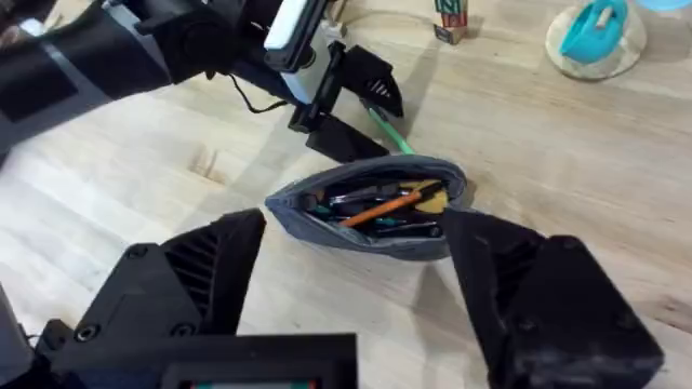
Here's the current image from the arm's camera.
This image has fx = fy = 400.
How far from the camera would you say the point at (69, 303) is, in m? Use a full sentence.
The point at (69, 303) lies at roughly 0.616 m from the camera.

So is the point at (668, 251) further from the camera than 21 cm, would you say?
Yes.

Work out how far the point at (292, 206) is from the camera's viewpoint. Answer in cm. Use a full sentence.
In this image, the depth of the point at (292, 206) is roughly 42.5 cm.

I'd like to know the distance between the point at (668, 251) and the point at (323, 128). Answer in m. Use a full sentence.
In the real scene, the point at (668, 251) and the point at (323, 128) are separated by 0.364 m, point to point.

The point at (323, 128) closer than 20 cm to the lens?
No.

